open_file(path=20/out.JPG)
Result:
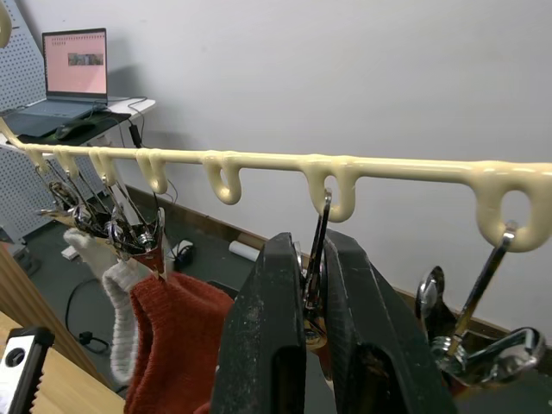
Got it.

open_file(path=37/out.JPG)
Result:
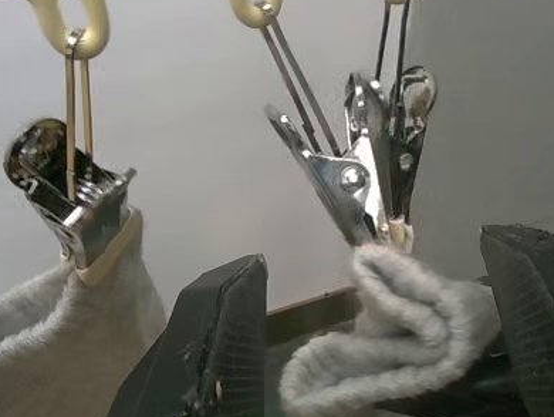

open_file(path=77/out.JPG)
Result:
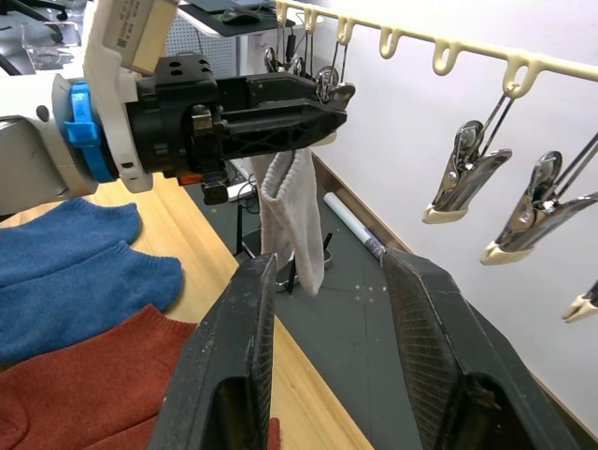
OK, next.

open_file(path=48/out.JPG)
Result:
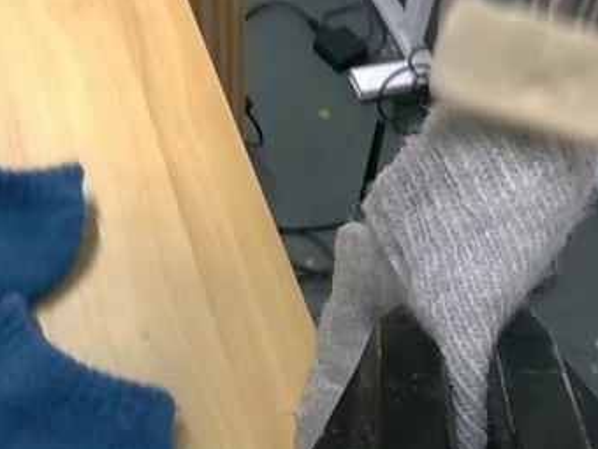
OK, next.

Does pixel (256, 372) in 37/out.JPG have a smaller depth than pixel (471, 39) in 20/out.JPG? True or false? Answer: True
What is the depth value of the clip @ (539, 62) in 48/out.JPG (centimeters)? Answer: 7.1 cm
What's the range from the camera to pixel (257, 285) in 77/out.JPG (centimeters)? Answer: 8.0 cm
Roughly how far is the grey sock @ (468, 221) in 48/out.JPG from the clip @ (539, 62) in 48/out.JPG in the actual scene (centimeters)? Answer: 1.9 cm
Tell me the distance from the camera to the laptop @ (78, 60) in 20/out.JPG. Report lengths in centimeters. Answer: 109.2 cm
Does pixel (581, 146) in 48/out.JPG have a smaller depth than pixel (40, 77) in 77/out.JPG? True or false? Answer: True
